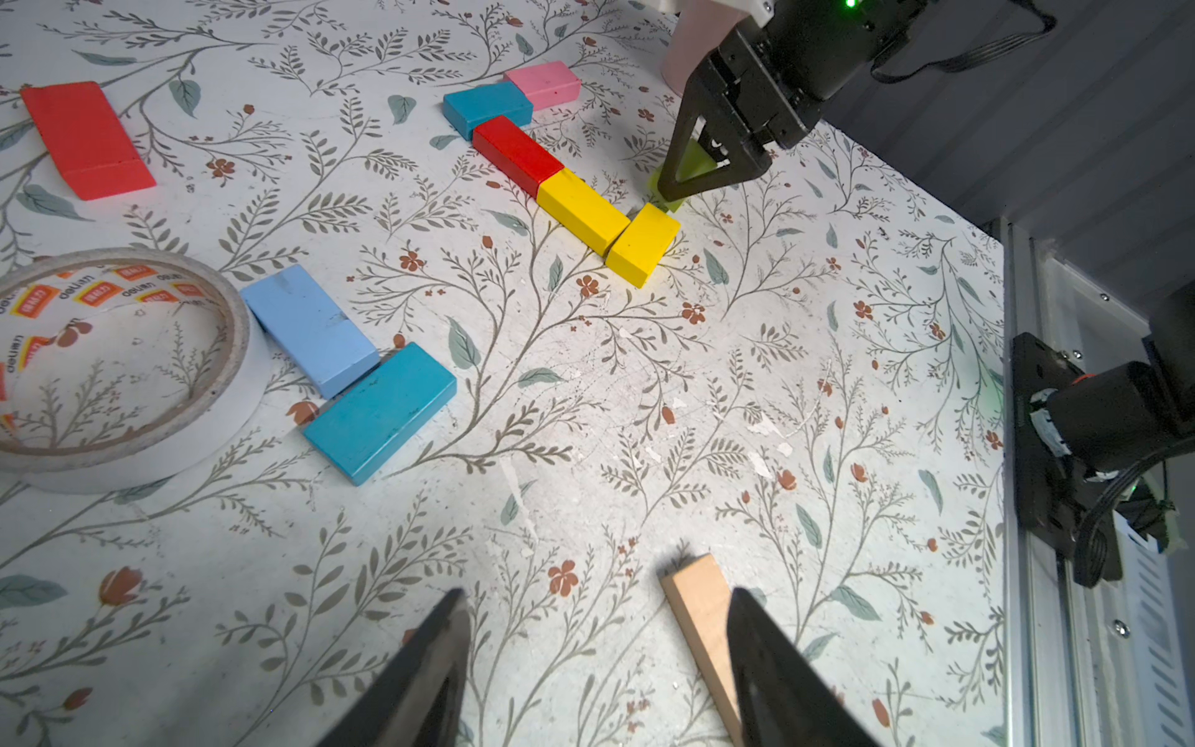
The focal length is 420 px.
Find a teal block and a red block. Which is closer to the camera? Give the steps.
Teal block: pixel (379, 413), depth ≈ 18.4 cm
Red block: pixel (504, 144), depth ≈ 28.7 cm
Compare the depths: 18.4 < 28.7
Closer: teal block
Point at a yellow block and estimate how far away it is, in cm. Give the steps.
Position in the image: (570, 200)
Edge pixels: (545, 180), (616, 238)
Size in pixels = √((616 - 545)² + (238 - 180)²) = 92 px
True size ≈ 6.1 cm
Distance from the camera = focal length × true size / size in pixels = 420 × 6.1 / 92 = 27.8 cm
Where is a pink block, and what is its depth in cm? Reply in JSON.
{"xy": [549, 84], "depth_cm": 33.3}
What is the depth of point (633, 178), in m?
0.33
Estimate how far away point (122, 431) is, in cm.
16.6
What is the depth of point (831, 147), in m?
0.46
